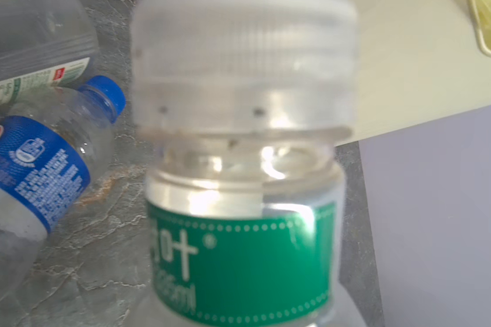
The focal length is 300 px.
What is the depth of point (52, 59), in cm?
17.5
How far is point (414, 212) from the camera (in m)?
0.65
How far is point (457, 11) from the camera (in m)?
0.16
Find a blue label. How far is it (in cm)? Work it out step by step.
Pixel: (20, 157)
Edge pixels: (7, 192), (50, 129)
Size in pixels = sqrt((50 - 7)**2 + (192 - 129)**2) = 76 px
Actual size ~ 4.0 cm
Distance = focal length * actual size / size in pixels = 300 * 4.0 / 76 = 15.8 cm
